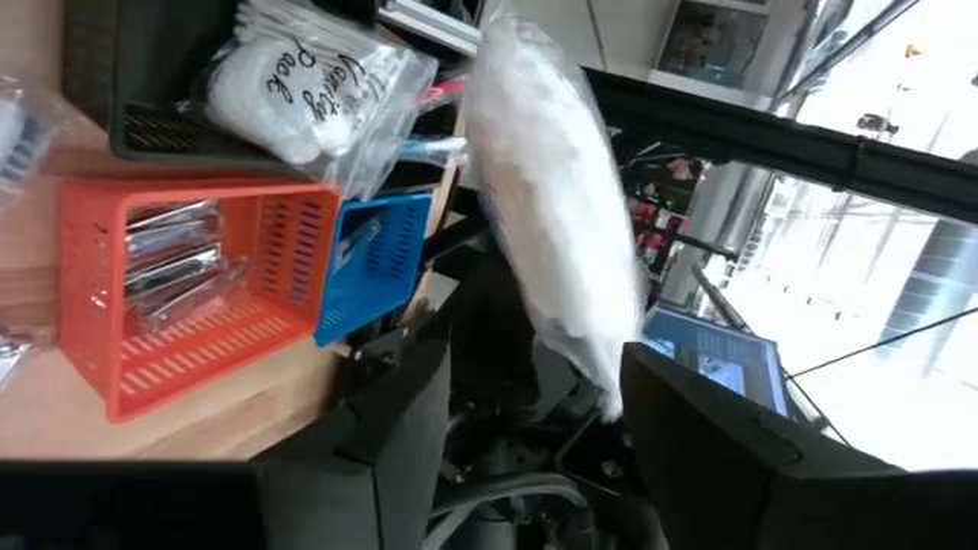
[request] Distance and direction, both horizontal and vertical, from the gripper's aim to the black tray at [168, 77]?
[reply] 17.5 centimetres left / 6.3 centimetres up.
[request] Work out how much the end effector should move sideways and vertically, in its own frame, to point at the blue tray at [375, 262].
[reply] 12.5 centimetres left / 10.6 centimetres down.
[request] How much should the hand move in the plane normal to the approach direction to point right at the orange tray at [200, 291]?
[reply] 19.1 centimetres left / 6.2 centimetres down.
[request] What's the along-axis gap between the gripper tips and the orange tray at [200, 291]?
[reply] Around 19.1 centimetres.
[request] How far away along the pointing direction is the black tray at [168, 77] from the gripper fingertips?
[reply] Around 17.7 centimetres.
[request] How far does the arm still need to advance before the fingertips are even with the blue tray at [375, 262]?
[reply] Around 37.6 centimetres.
